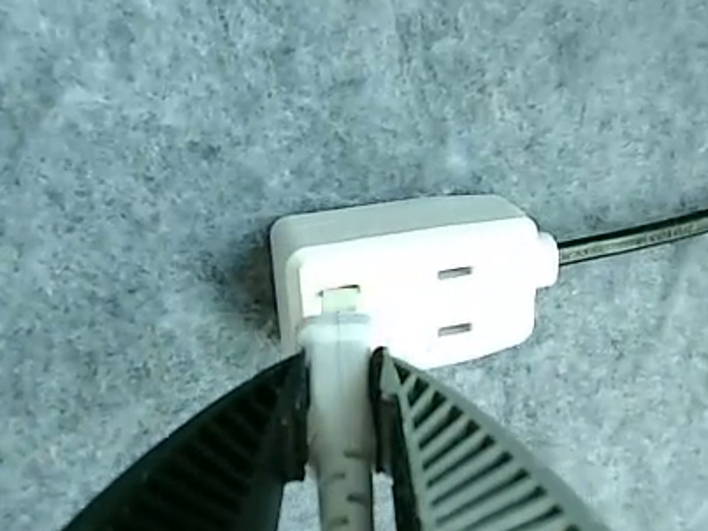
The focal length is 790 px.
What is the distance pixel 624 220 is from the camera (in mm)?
178

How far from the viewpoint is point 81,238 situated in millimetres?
142

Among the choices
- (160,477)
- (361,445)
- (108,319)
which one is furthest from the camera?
(108,319)

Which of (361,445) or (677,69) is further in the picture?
(677,69)

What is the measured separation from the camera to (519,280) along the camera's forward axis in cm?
15.9

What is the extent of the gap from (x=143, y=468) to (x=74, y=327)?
5.5cm

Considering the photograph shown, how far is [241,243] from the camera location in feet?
0.498

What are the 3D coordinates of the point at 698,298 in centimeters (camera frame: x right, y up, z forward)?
(8.4, -0.8, 19.4)

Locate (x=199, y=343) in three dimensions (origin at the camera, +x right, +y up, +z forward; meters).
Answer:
(-0.031, -0.015, 0.157)

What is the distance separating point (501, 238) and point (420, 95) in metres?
0.032

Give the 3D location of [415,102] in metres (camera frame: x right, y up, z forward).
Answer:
(0.012, 0.031, 0.152)

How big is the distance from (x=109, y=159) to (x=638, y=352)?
131mm

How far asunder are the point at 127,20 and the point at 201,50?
0.013 meters

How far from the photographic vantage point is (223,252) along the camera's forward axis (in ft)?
0.496

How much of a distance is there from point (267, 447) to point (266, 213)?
0.055 m

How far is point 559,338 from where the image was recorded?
0.606 feet

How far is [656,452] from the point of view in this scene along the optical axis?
210 mm

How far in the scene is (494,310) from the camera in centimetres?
15.9

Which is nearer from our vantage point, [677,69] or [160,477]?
[160,477]

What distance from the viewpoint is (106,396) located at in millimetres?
155

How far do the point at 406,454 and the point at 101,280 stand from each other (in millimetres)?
71

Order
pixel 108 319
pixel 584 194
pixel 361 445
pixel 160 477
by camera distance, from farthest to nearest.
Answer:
1. pixel 584 194
2. pixel 108 319
3. pixel 361 445
4. pixel 160 477

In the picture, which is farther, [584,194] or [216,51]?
[584,194]
